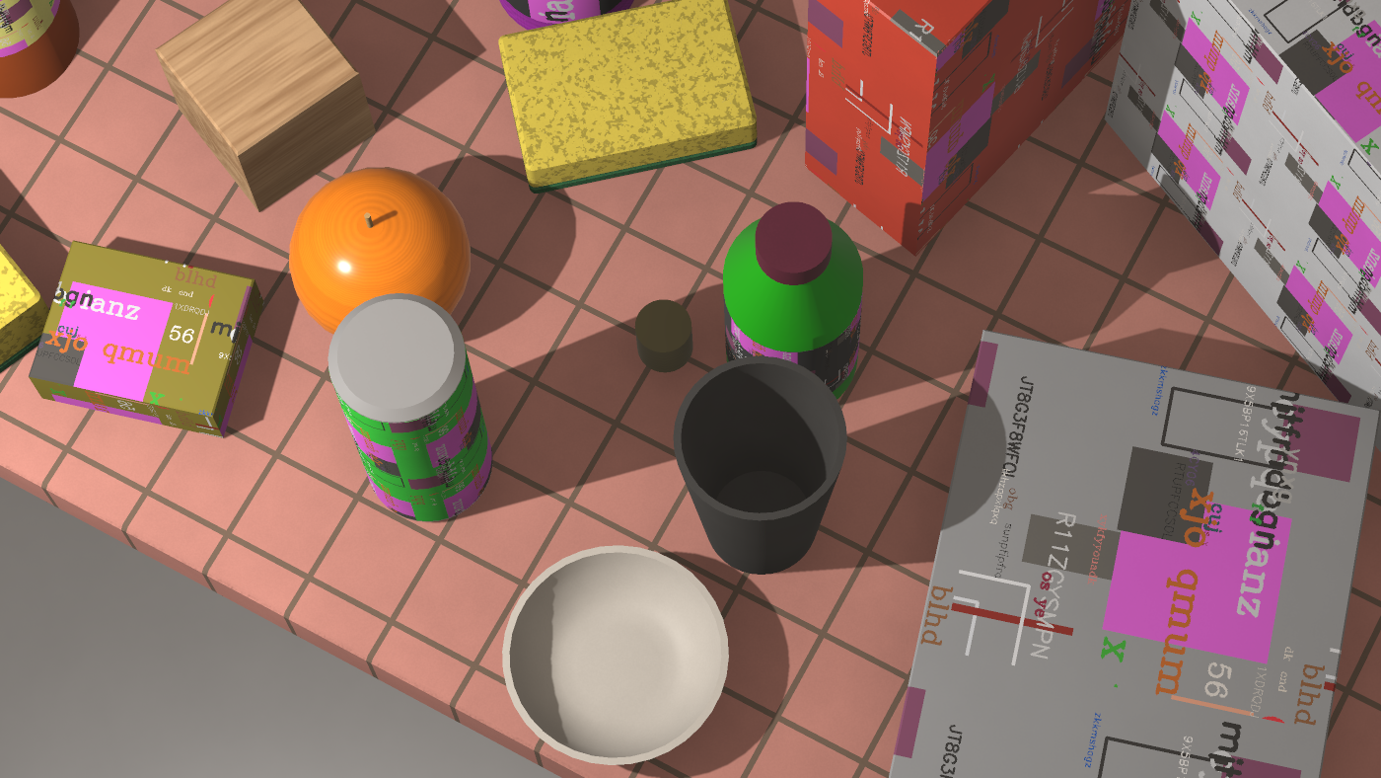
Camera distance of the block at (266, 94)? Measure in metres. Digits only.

1.35

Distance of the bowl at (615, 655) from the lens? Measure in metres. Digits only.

1.32

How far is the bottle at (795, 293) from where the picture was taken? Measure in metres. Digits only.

1.26

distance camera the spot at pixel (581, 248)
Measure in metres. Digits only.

1.39

